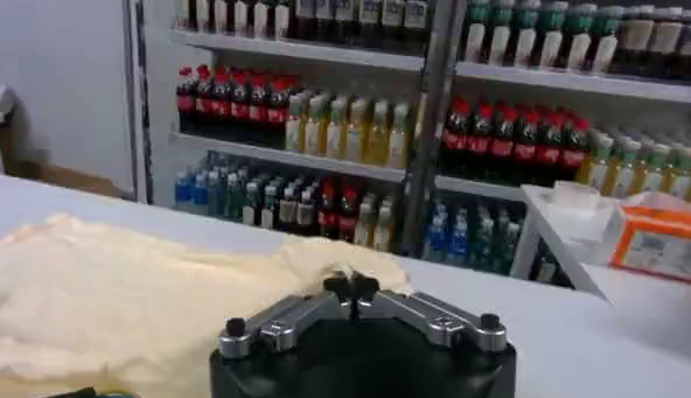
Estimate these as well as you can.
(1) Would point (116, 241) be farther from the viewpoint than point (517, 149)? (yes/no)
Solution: No
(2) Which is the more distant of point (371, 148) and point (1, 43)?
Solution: point (1, 43)
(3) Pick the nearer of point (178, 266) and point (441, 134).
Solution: point (178, 266)
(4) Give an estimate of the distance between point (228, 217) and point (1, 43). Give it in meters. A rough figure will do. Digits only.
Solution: 1.9
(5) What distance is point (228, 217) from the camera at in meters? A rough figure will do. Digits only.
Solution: 1.5
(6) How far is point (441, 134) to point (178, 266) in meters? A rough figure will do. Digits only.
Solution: 0.9
